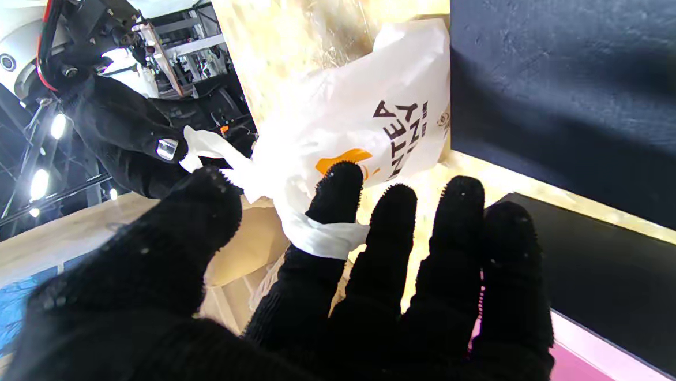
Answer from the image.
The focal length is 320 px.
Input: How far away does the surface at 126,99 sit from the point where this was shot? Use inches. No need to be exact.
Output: around 10in
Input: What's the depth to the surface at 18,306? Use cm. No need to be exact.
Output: around 66cm
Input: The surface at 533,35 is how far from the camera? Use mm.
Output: around 148mm
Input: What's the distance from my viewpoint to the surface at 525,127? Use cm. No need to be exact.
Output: around 17cm
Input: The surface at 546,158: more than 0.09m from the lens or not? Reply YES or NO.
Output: YES
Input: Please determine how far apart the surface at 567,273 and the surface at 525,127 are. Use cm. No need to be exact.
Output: around 8cm
